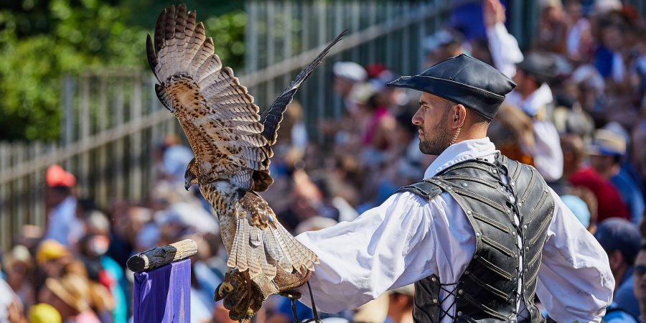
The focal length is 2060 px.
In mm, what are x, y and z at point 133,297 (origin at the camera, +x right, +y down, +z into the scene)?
(-675, 485, 7363)

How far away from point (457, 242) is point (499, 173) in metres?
0.45

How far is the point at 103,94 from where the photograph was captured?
24.0 meters

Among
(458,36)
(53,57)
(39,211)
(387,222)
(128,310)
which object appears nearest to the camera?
(387,222)

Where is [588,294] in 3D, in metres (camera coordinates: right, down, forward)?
(1.01, 0.51, 7.87)

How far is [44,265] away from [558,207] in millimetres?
9649

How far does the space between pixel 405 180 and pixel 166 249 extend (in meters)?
8.60

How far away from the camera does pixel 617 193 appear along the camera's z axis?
13.9m

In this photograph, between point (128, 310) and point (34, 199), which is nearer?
point (128, 310)

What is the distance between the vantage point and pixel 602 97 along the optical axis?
60.1 feet

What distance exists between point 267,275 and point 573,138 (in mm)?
7429

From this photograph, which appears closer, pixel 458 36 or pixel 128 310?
pixel 128 310

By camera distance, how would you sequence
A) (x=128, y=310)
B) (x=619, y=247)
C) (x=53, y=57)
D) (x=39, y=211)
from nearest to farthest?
(x=619, y=247) < (x=128, y=310) < (x=39, y=211) < (x=53, y=57)

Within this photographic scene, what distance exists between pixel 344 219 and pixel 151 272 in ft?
25.4

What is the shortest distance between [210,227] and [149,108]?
706 cm

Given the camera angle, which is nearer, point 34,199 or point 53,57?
point 34,199

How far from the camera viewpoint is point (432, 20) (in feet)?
80.1

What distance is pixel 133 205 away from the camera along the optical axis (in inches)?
806

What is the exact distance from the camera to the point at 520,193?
24.2 ft

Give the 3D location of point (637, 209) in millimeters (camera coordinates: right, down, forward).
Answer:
(2212, 336, 14539)

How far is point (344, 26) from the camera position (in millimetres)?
24391

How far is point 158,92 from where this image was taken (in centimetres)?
768

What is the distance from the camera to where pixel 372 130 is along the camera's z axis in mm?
19656
